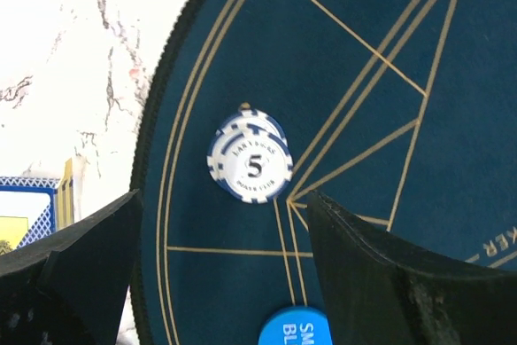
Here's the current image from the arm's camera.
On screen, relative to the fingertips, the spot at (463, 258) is lower.
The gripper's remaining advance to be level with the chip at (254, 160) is 3.9 cm.
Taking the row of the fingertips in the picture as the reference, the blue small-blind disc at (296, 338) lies below it.
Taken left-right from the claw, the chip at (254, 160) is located 1.6 cm right.
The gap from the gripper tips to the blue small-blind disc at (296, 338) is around 11.6 cm.
